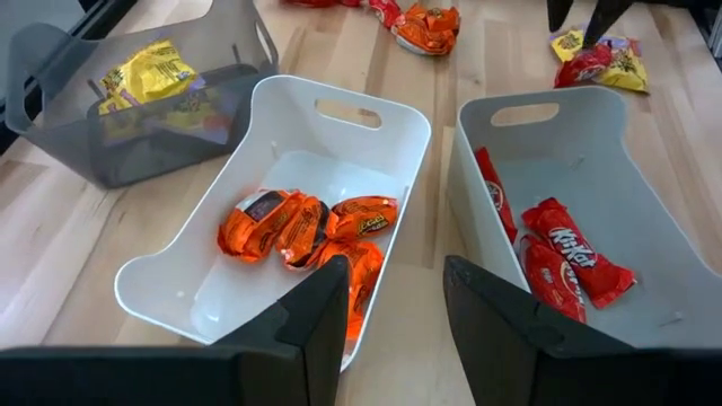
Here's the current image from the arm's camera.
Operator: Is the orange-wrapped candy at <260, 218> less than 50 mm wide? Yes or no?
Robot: Yes
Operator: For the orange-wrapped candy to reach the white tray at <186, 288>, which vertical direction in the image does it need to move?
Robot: Down
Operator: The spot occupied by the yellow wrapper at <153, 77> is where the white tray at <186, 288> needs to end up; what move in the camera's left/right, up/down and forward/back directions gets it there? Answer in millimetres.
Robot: Left: 71 mm, up: 178 mm and forward: 82 mm
